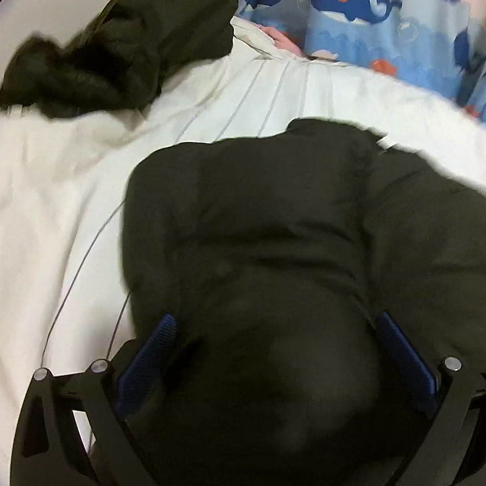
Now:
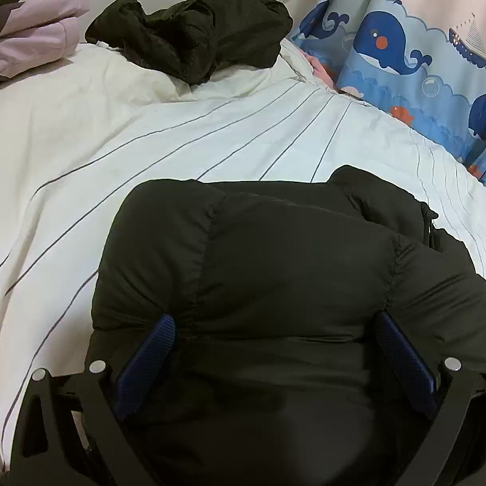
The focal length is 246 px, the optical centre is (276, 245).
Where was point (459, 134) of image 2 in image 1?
[448, 74]
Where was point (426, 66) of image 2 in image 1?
[397, 10]
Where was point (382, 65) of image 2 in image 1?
[350, 18]
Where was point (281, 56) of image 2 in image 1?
[236, 37]
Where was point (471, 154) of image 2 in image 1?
[461, 91]
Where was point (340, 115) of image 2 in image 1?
[326, 88]
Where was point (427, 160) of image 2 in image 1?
[430, 116]
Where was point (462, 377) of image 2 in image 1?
on the gripper
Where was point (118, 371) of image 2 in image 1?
on the gripper
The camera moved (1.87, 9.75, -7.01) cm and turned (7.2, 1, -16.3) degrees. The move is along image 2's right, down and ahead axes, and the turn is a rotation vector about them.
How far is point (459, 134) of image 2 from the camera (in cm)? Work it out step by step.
Same point in image 1: (448, 74)
Lens distortion: too large to triangulate
Depth ≈ 71.9 cm
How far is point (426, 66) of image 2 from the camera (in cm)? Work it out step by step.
Same point in image 1: (397, 10)
Lens distortion: too large to triangulate
Depth ≈ 58.9 cm
